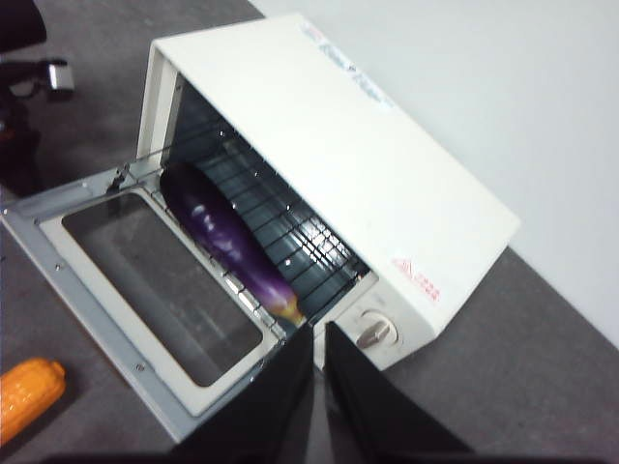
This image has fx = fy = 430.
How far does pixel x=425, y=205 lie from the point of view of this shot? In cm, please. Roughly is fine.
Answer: About 42 cm.
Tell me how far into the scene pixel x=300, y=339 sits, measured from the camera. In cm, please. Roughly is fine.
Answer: About 11 cm.
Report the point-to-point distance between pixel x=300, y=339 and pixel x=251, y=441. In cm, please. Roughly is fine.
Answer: About 4 cm.
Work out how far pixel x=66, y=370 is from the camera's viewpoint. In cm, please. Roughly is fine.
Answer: About 40 cm.
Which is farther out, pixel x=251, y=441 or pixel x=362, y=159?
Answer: Pixel x=362, y=159.
